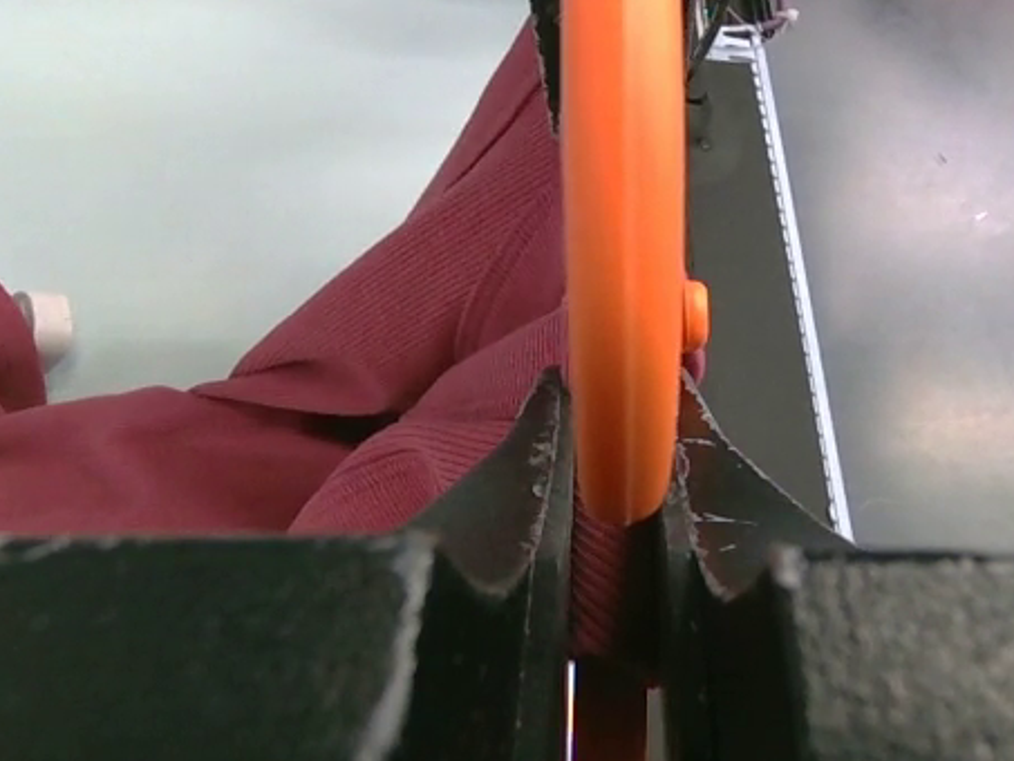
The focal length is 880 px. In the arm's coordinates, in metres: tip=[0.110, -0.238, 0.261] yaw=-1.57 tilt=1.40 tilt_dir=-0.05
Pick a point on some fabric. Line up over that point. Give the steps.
Fabric: pixel (370, 401)
Where the gripper would land: (464, 617)
Error right in the picture ≈ -0.047 m
Error up in the picture ≈ 0.066 m
Picture right, in the arm's axes = (cos(yaw), sin(yaw)) = (cos(-1.57), sin(-1.57)) = (0.001, -1.000)
Picture up, in the arm's axes = (-sin(yaw), cos(yaw)) = (1.000, 0.001)
Move = error right · picture right + error up · picture up = -0.047 · (0.001, -1.000) + 0.066 · (1.000, 0.001) = (0.066, 0.047) m
Target = tip + move = (0.110, -0.238) + (0.066, 0.047) = (0.176, -0.191) m
Distance to move = √(0.066² + 0.047²) = 0.081 m
Lined up to begin with (within 0.02 m)? 0.081 ≥ 0.02, so no
